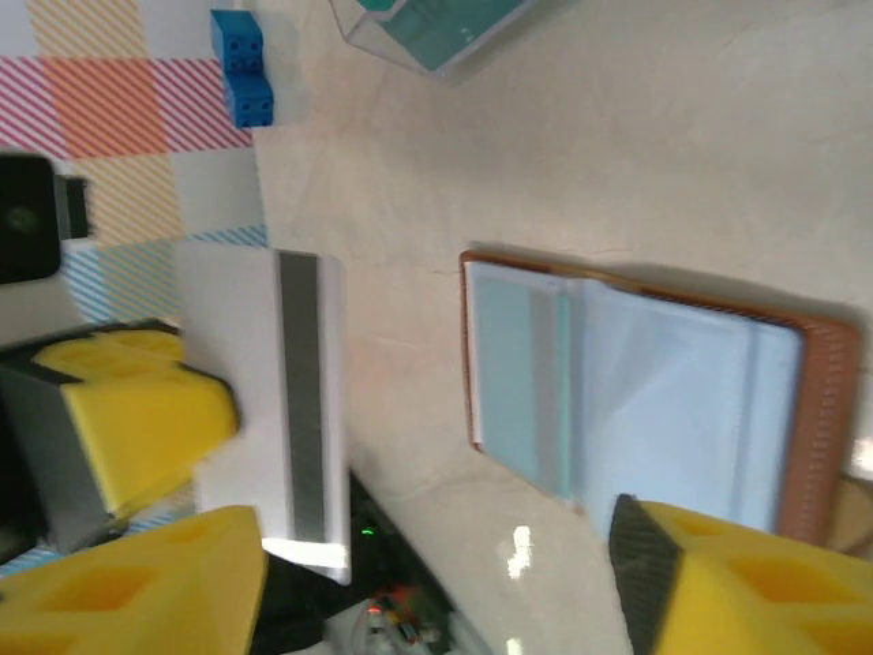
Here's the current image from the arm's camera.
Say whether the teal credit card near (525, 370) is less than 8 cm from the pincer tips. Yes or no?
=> no
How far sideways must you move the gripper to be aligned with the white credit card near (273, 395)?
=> 4.2 cm to the left, roughly.
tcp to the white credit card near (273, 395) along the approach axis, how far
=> 4.7 cm or so.
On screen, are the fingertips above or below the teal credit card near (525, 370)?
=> In the 2D image, the fingertips are below the teal credit card near (525, 370).
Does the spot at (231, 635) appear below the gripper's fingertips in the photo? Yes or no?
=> Yes.
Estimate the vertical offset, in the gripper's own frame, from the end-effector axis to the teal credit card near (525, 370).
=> Move 3.9 cm down.
